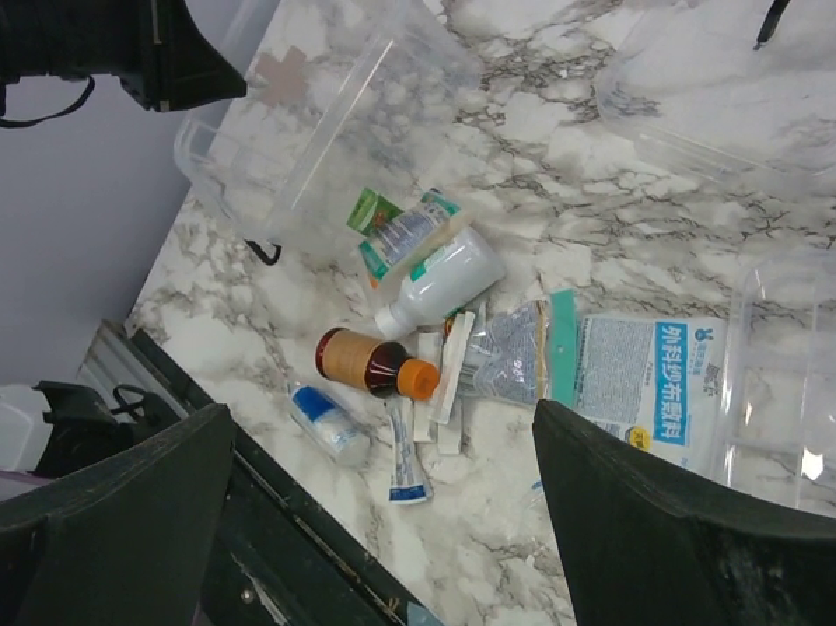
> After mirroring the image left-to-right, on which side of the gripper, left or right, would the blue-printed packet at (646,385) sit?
left
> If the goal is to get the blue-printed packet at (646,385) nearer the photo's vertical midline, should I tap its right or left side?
right
